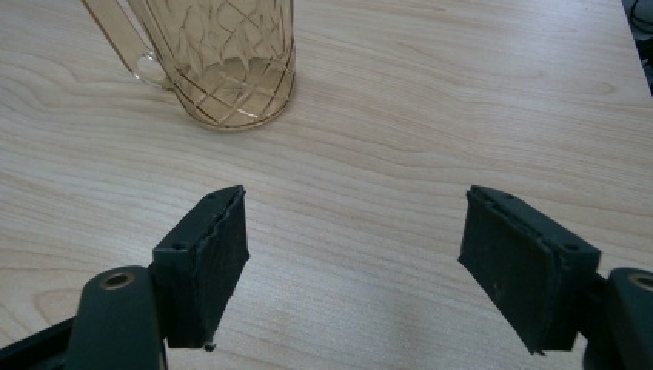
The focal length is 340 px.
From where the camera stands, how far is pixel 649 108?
20.1cm

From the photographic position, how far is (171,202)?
163mm

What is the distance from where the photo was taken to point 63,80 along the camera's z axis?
0.215 metres

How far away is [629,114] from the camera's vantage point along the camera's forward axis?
198 millimetres

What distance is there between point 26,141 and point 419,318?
0.225 meters

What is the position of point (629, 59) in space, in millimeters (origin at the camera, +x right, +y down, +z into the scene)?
(208, -86, 228)

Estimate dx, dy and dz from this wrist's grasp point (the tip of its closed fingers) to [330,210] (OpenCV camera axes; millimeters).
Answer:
(-7, 6, 49)

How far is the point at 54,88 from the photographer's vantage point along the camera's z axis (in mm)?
210

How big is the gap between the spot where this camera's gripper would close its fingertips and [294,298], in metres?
0.052

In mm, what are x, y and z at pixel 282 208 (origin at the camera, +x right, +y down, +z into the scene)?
(-21, 12, 161)

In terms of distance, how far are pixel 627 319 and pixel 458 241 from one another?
9.8 centimetres

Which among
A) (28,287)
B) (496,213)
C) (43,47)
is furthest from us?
(43,47)

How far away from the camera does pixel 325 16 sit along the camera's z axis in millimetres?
258

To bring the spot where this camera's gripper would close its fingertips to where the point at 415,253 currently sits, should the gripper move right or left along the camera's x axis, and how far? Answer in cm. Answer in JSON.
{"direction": "right", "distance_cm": 3.1}

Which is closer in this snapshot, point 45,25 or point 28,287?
point 28,287

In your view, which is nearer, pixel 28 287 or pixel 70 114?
pixel 28 287

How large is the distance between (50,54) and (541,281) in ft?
1.004

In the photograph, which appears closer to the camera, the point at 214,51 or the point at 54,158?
the point at 214,51

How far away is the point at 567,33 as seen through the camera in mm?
246

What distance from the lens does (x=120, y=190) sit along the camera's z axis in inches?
6.57

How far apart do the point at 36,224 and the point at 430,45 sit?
254 mm

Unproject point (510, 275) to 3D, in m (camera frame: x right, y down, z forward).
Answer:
(0.043, 0.021, 0.078)

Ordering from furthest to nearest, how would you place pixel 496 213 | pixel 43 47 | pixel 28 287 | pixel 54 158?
1. pixel 43 47
2. pixel 54 158
3. pixel 28 287
4. pixel 496 213

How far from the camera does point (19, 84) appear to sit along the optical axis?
0.698 feet

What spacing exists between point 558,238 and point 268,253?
0.362ft

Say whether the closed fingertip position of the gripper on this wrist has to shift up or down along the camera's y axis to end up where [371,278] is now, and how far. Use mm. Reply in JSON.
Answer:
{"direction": "down", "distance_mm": 33}

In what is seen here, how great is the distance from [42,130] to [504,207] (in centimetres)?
23.5
